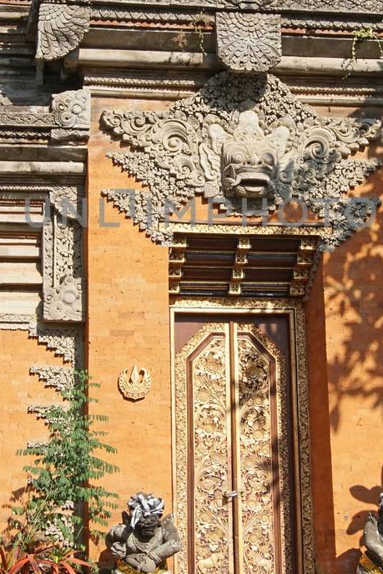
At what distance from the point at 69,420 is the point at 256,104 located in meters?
3.30

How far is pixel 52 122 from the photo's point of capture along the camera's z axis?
11.7 meters

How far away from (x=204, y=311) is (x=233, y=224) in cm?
95

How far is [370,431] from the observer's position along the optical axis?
38.3ft

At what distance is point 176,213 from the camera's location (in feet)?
38.8

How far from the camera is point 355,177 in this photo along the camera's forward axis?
480 inches

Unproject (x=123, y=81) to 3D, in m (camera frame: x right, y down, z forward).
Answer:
(-0.61, -1.83, 12.01)

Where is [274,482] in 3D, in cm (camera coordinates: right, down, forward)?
(74, 173, 1209)

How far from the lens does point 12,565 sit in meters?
10.3

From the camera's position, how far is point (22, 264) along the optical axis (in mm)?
11885

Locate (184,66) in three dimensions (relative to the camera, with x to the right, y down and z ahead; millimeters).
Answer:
(-60, -1966, 11987)

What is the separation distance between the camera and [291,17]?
12.0 m

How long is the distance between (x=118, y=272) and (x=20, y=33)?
2.87 m

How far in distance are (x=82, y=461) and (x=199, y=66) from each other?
364 centimetres

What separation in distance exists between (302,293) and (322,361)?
805mm

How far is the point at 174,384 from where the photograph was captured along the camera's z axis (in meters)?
12.1

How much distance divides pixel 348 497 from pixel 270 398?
1.23 metres

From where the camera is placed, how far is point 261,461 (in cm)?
1210
